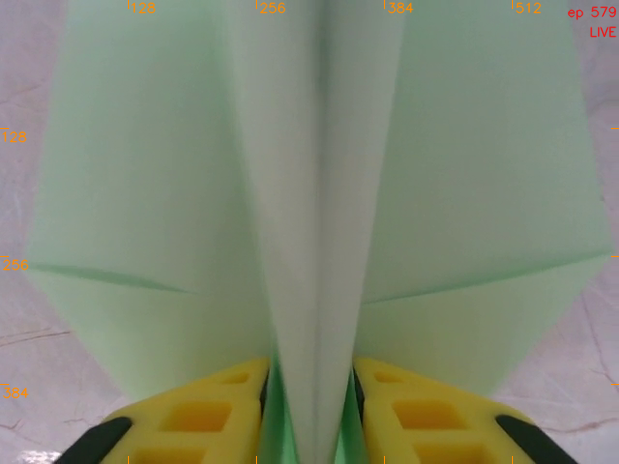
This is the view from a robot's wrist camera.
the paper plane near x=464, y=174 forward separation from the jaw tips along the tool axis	10 millimetres
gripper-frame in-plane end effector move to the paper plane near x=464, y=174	right by 32 millimetres, then up by 48 millimetres
